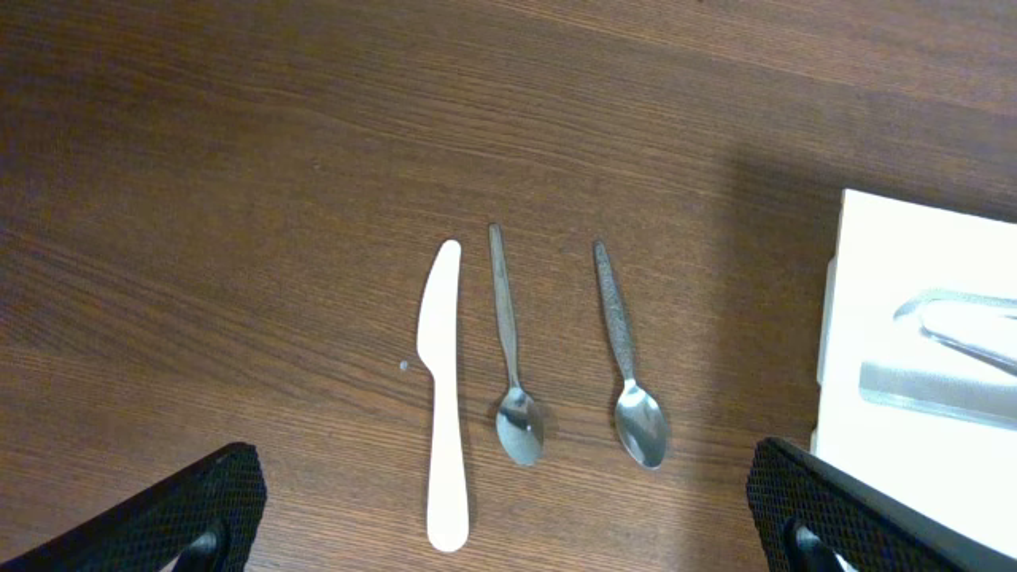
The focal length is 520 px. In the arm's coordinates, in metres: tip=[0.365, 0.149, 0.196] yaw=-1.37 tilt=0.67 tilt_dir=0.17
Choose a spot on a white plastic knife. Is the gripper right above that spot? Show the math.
White plastic knife: pixel (445, 396)
Where the gripper would land: (500, 421)
Offset right in the picture ≈ -0.031 m
Offset up in the picture ≈ 0.013 m
Picture right, in the arm's axes = (cos(yaw), sin(yaw)) = (cos(-1.37), sin(-1.37)) = (0.199, -0.980)
Picture up, in the arm's axes = (-sin(yaw), cos(yaw)) = (0.980, 0.199)
Move = offset right × picture right + offset up × picture up = -0.031 × (0.199, -0.980) + 0.013 × (0.980, 0.199) = (0.007, 0.033) m
New position = tip + move = (0.365, 0.149) + (0.007, 0.033) = (0.372, 0.182) m
Length of the move = √(0.007² + 0.033²) = 0.034 m
Lined up (within 0.02 m)? 0.034 ≥ 0.02, so no
